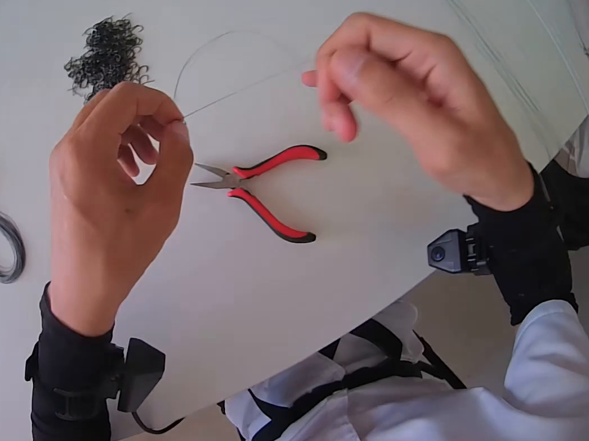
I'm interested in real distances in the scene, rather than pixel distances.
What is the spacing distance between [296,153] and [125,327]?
0.230 metres

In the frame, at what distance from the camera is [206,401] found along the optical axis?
301mm

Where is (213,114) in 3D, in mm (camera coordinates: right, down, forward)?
(-71, -96, 291)

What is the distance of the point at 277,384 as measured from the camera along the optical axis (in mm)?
450

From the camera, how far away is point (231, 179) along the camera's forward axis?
11.47 inches

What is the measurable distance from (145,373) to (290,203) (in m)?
0.186

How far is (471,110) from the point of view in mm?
137

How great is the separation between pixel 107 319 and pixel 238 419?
1.253ft

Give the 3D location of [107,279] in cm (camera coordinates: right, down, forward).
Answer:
(-9.4, 3.2, 15.5)

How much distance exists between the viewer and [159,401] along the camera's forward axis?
0.291 m

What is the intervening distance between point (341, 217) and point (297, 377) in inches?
10.20

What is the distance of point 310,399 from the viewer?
39.9 centimetres

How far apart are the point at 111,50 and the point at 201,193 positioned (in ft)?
0.572

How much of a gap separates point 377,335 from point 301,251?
0.246 metres

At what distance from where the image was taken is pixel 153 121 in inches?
7.49

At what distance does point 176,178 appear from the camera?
0.586 feet

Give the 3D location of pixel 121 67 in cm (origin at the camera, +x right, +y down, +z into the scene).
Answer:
(-16.3, -14.8, 27.6)

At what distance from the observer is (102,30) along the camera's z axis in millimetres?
271
